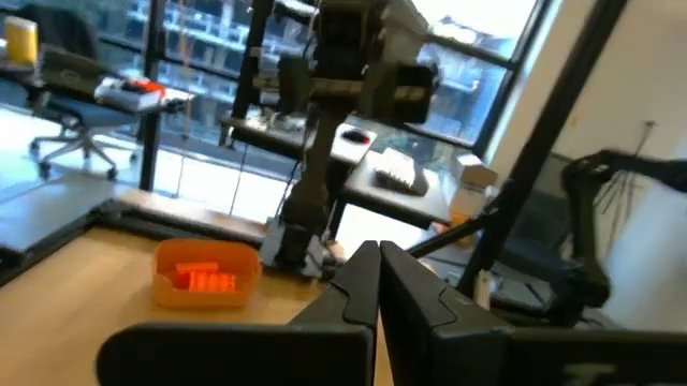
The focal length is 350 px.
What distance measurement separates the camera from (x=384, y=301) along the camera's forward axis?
8.8cm

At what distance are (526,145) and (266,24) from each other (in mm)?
807

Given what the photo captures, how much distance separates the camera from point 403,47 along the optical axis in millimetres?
1143

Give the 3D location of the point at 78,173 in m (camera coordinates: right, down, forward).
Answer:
(-1.944, -0.169, 2.491)

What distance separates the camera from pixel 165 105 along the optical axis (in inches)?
75.56

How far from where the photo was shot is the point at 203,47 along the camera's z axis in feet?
10.194

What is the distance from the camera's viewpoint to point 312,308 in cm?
6.5

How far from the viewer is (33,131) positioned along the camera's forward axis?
2.837 m

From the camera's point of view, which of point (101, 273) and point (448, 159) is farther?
point (448, 159)

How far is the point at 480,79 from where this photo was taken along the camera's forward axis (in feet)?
11.074

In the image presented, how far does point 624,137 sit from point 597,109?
0.417m

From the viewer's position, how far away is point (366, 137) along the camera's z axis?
132.8 cm

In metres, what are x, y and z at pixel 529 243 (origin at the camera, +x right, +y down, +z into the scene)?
(1.179, 0.307, 2.223)

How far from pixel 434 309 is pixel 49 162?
327.3 centimetres

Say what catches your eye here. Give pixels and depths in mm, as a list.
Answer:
- orange tub (209, 302): 516 mm

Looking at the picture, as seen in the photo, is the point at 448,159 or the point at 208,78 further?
the point at 448,159

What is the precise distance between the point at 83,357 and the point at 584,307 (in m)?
0.875

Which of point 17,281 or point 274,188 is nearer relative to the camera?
point 17,281
